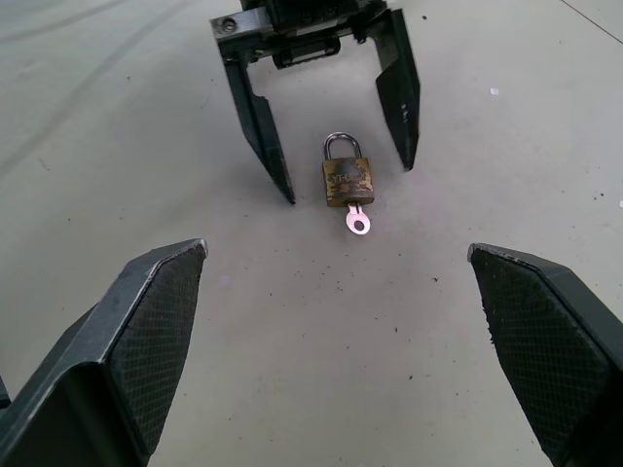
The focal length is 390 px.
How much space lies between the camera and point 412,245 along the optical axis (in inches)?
7.56

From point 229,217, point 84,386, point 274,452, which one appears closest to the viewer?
point 84,386

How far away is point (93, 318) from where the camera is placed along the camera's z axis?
0.062 meters

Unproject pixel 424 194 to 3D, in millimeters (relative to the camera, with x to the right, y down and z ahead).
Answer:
(63, -21, 205)

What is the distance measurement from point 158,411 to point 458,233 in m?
0.166

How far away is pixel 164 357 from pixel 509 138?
0.725ft

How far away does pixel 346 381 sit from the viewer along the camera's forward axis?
15.5 cm

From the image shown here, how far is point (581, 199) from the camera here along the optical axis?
206 millimetres

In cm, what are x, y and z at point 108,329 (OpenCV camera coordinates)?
(-3.1, 1.5, 6.0)

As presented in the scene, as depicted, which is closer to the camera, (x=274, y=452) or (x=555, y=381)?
(x=555, y=381)

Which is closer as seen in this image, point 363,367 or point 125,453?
point 125,453

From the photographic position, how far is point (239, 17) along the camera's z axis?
0.160 meters

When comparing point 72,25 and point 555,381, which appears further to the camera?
point 72,25

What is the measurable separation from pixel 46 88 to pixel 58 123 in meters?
0.031

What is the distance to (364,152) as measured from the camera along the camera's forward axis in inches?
8.43

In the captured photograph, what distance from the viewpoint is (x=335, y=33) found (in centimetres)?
18.0

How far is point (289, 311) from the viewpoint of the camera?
175 millimetres

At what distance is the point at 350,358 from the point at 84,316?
12.0cm

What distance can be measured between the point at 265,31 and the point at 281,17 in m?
0.013

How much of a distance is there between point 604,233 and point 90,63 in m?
0.316

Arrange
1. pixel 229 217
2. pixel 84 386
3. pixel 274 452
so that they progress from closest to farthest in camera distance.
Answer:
pixel 84 386 < pixel 274 452 < pixel 229 217

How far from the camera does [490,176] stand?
21.0 cm

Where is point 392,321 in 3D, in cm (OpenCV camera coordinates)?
(3.9, 4.0, 17.2)
